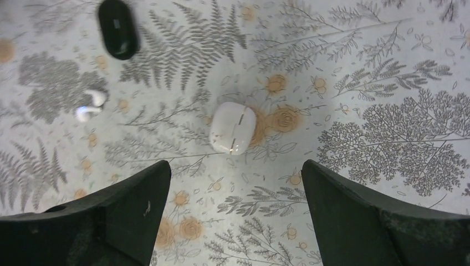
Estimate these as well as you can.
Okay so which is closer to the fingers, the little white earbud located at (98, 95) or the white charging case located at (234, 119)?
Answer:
The white charging case.
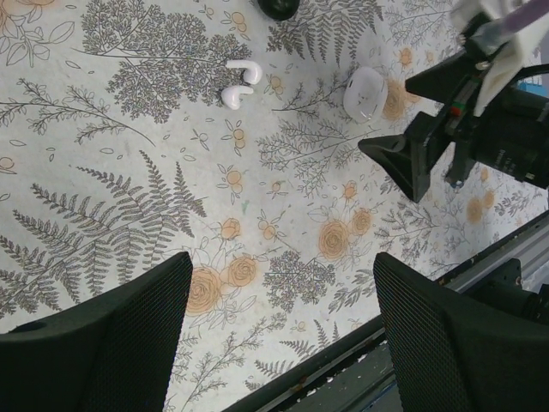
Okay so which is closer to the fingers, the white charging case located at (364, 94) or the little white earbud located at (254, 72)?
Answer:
The little white earbud.
